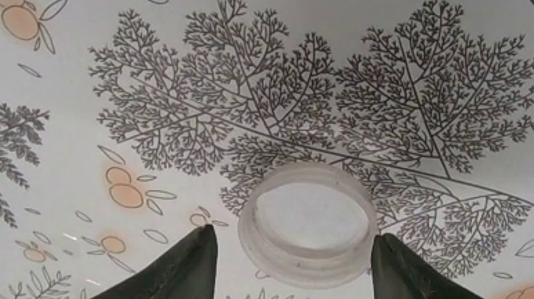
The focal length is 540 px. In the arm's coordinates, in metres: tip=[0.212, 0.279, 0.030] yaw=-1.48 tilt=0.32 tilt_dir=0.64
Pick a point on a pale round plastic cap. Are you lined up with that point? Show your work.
Pale round plastic cap: at (308, 218)
Spot straight below the gripper: (304, 201)
Offset right in the picture: about 0.001 m
Offset up in the picture: about -0.006 m
Picture right, in the arm's axes = (cos(yaw), sin(yaw)) = (cos(-1.48), sin(-1.48)) = (0.091, -0.996)
Picture up, in the arm's axes = (-sin(yaw), cos(yaw)) = (0.996, 0.091)
Move = offset right * picture right + offset up * picture up = 0.001 * (0.091, -0.996) + (-0.006) * (0.996, 0.091) = (-0.006, -0.002) m
Target = tip + move = (0.212, 0.279) + (-0.006, -0.002) = (0.206, 0.277) m
Length of the move = sqrt((-0.006)^2 + (-0.002)^2) = 0.006 m
Lined up (within 0.02 m)? 0.006 < 0.02, so yes
